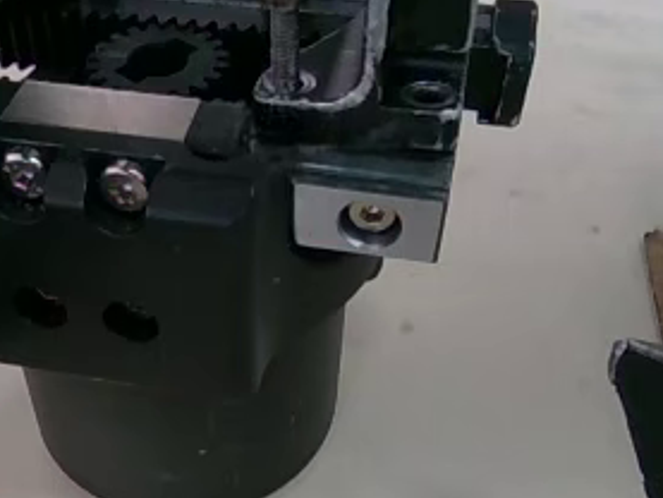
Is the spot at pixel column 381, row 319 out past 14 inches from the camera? nope
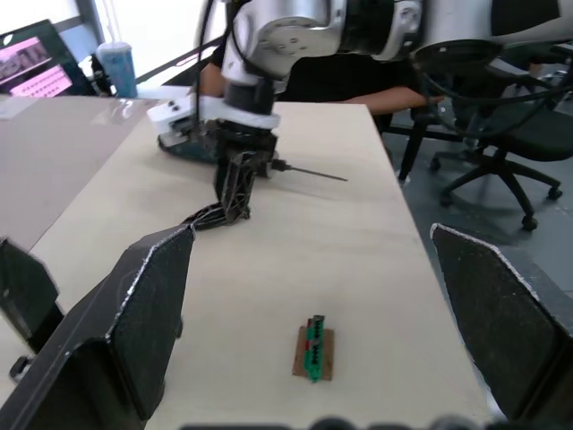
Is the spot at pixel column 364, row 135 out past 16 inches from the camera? yep
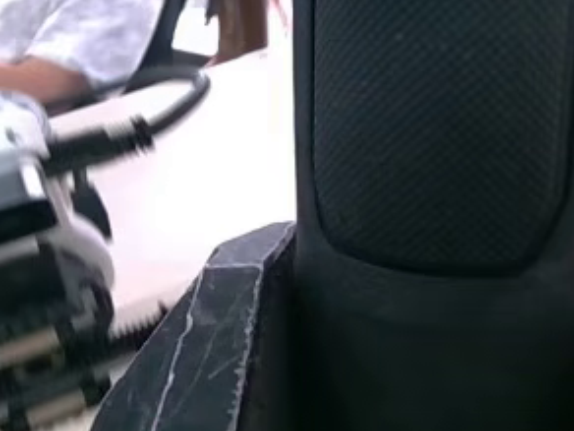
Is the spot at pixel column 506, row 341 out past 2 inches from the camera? yep
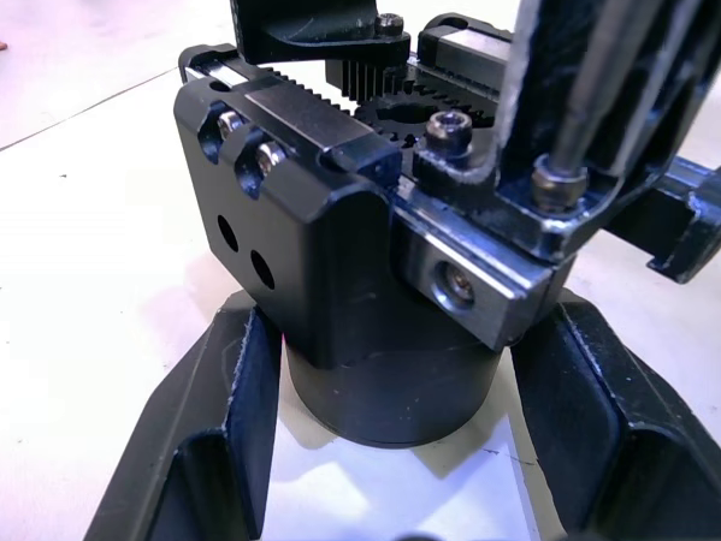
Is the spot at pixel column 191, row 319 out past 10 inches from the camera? nope
